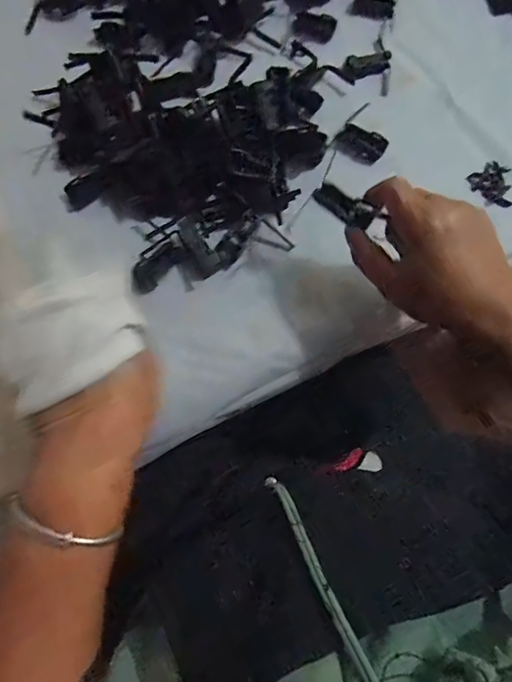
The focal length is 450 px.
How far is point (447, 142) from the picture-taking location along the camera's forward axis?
1.434 ft

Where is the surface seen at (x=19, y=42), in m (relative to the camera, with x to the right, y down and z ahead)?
(-0.252, -0.318, 0.484)

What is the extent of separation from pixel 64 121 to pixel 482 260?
1.190 feet

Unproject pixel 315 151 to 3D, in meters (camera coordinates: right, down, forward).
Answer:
(0.054, -0.173, 0.414)

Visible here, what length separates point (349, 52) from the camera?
18.65 inches

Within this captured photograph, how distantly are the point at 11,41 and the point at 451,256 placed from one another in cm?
50.7

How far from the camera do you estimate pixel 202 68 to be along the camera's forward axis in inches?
17.98

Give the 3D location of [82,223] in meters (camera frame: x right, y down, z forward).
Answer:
(-0.150, -0.101, 0.391)

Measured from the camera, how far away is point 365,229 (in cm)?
32.8

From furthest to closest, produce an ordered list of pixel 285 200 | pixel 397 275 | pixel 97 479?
pixel 285 200
pixel 397 275
pixel 97 479

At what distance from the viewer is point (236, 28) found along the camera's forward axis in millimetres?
487

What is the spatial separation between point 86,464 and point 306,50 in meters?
0.455

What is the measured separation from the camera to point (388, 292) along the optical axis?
0.322 meters

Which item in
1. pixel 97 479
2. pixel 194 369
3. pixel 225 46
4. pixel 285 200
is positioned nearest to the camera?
pixel 97 479

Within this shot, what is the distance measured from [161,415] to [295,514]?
0.152 m

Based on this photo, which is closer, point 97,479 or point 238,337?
point 97,479

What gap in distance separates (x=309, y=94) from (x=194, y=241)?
0.201 m

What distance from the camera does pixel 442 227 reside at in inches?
10.91

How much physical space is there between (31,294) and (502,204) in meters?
0.394

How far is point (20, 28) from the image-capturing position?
48.9cm

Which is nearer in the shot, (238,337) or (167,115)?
(238,337)

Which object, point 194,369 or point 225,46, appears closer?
point 194,369

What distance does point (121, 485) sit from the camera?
0.266 meters
